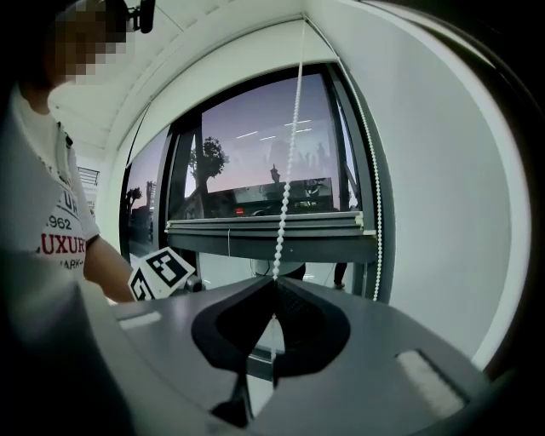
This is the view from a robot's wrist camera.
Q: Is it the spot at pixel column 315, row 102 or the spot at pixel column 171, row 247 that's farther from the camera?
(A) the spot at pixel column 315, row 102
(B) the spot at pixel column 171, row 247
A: B
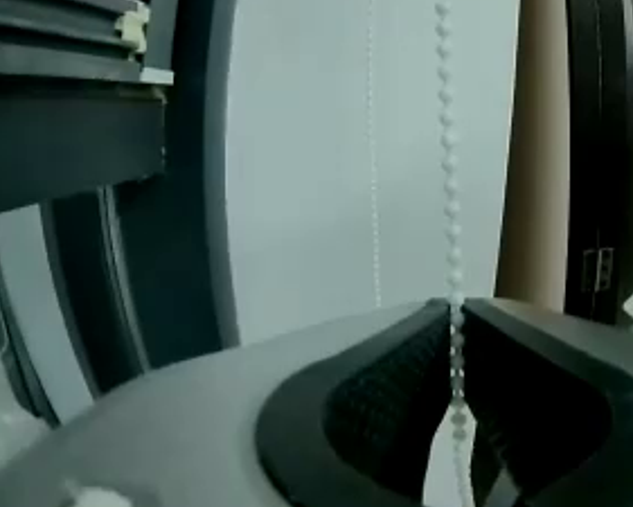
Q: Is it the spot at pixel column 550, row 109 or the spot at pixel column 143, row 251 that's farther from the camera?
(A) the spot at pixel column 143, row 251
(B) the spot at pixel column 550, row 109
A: A
